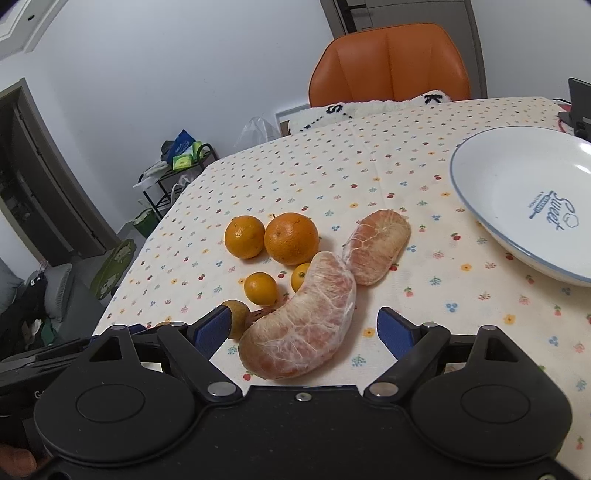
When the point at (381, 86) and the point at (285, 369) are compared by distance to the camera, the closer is the point at (285, 369).
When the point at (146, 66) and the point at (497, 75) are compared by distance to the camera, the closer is the point at (497, 75).
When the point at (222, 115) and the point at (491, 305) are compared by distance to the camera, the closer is the point at (491, 305).
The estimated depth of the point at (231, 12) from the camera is 115.6 cm.
